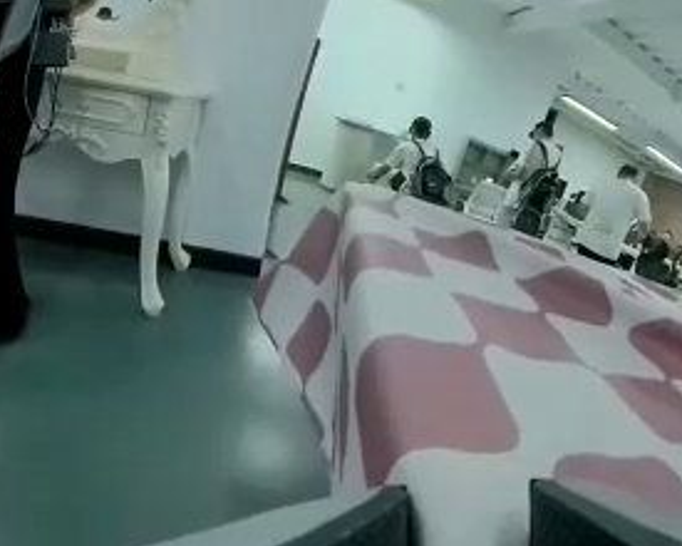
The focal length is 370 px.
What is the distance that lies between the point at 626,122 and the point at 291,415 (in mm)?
5783

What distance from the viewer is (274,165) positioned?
170.1 centimetres

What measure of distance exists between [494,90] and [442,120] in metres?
0.735

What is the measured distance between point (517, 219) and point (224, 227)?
2.579 meters

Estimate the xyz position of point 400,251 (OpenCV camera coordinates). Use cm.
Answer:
(4.4, -1.6, 28.3)

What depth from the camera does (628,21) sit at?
8.070ft

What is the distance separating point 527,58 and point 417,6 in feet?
4.629

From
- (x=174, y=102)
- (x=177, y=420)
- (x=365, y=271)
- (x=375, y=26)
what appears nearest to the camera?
(x=365, y=271)

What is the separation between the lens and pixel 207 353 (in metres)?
1.259

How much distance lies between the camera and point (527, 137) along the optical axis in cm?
419.3

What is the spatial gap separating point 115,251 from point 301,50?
1.167m

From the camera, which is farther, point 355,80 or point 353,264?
point 355,80

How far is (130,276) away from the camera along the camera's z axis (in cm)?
154.9

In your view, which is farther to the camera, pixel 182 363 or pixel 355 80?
pixel 355 80

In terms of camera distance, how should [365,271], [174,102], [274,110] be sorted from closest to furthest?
[365,271] → [174,102] → [274,110]

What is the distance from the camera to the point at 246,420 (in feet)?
3.410

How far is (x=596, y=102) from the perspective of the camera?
4.302 metres

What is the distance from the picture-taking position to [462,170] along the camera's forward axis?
4268 mm

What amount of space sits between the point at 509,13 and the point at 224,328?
14.555ft

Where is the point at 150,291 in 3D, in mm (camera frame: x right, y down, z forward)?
(-683, 57, 1357)

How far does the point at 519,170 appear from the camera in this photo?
3.111 meters

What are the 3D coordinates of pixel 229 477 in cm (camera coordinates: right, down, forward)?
(-29.2, 48.2, 86.2)

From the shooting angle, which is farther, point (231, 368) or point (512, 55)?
point (512, 55)
